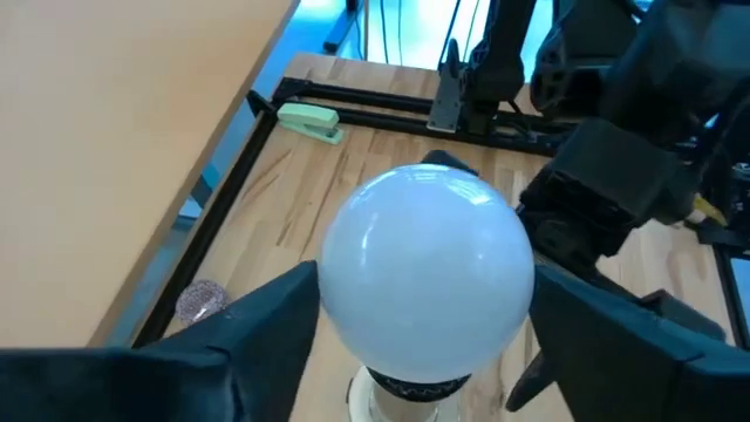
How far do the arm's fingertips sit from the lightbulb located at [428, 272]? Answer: 2.2 cm.
